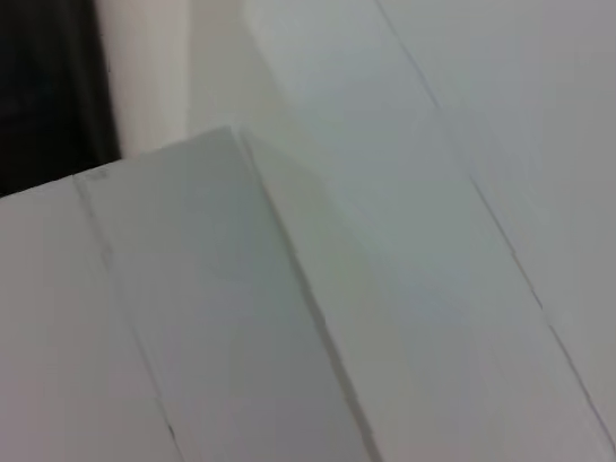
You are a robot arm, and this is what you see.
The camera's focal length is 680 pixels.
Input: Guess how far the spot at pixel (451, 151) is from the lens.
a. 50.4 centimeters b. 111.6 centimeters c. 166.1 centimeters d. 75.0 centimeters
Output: d.
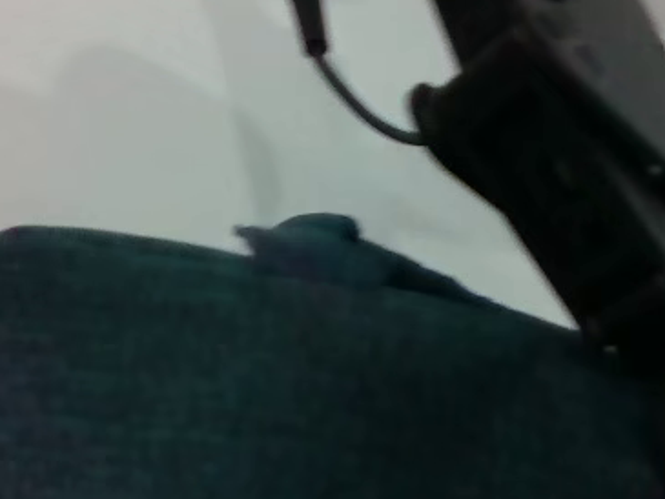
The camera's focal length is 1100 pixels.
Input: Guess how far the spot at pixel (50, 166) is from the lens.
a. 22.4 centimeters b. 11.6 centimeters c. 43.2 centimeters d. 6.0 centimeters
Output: c.
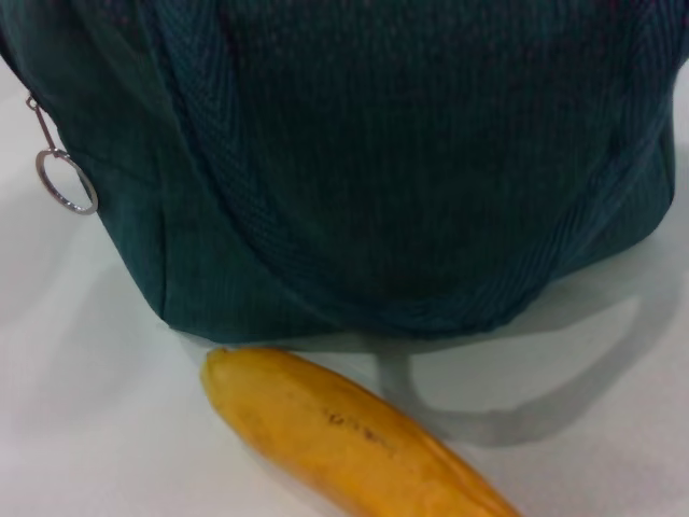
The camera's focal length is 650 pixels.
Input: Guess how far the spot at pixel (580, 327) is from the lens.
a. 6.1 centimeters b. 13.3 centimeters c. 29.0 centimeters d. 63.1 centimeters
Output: c.
